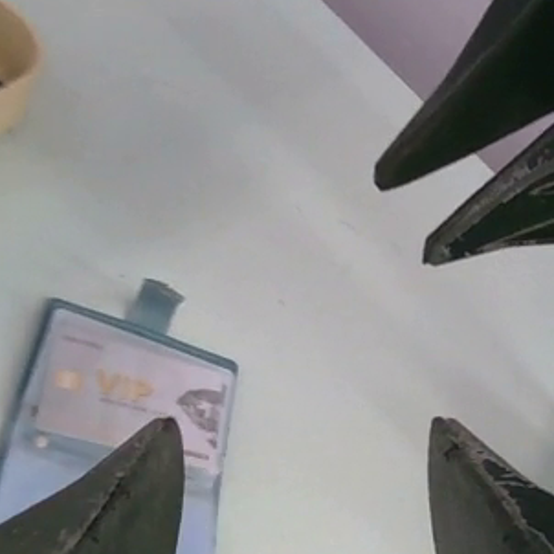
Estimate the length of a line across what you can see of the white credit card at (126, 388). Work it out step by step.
True size ≈ 9.0 cm
Edge pixels: (45, 371), (230, 411)
Size in the image = √((230 - 45)² + (411 - 371)²) = 189 px
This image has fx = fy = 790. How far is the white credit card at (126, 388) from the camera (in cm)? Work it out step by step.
Depth = focal length · true size / size in the image = 790 · 9.0 / 189 = 37.6 cm
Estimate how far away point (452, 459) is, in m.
0.122
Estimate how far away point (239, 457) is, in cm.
40.4
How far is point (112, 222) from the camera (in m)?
0.442
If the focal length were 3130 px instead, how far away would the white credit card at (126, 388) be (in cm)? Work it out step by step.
Depth = focal length · true size / size in the image = 3130 · 9.0 / 189 = 149.0 cm
